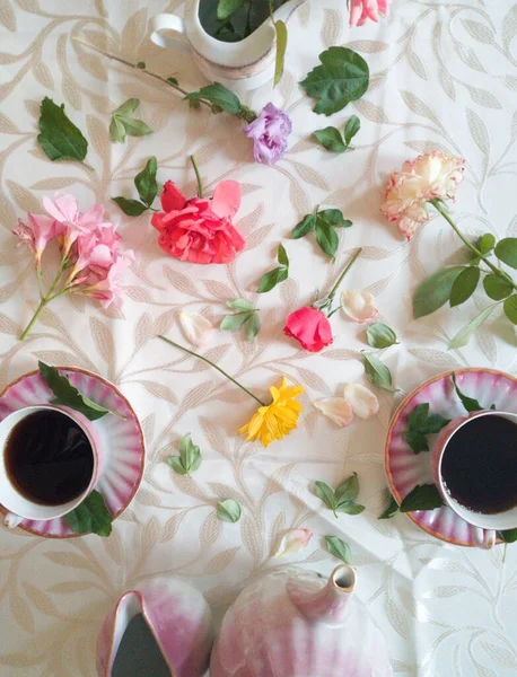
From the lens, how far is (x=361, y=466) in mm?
704

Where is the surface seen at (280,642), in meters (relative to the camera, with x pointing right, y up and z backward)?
(0.02, -0.29, -0.53)

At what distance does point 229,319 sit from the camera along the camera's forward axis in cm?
70

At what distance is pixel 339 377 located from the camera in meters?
0.71

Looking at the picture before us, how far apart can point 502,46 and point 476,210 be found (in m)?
0.21

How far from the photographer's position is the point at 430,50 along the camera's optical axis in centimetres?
70

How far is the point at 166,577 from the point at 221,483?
0.13 metres

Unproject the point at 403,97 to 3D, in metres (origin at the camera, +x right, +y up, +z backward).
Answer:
(0.18, 0.30, -0.70)

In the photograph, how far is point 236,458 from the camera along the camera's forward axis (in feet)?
2.32

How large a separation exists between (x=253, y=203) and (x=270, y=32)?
0.64 feet

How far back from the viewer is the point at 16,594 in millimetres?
710

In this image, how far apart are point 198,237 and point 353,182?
215 mm

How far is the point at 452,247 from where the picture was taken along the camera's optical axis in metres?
0.71

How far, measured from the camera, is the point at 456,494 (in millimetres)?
646

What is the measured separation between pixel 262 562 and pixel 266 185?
1.56 feet

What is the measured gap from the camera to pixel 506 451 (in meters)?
0.64

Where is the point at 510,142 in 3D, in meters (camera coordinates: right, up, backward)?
(0.32, 0.25, -0.71)

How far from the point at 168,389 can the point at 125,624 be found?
27cm
